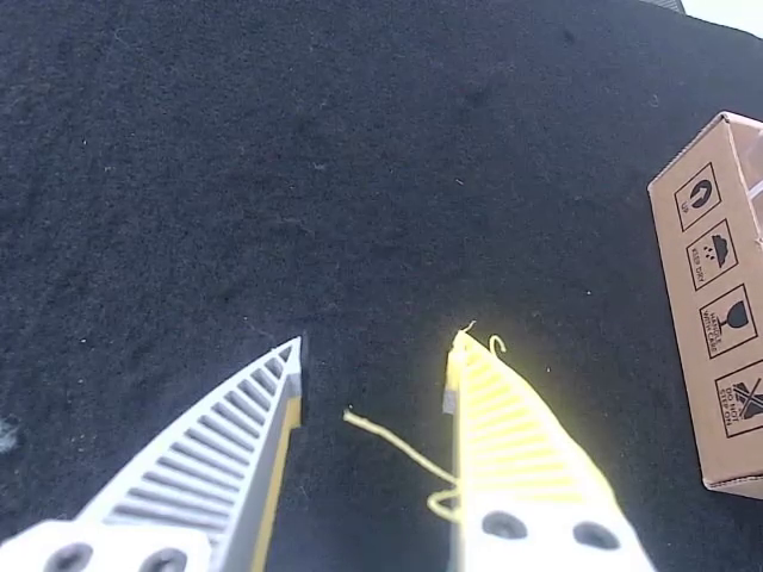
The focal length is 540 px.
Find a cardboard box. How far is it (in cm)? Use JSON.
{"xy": [706, 217], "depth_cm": 23.5}
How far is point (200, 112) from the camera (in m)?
0.244
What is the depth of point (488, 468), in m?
0.094
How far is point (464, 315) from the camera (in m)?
0.220
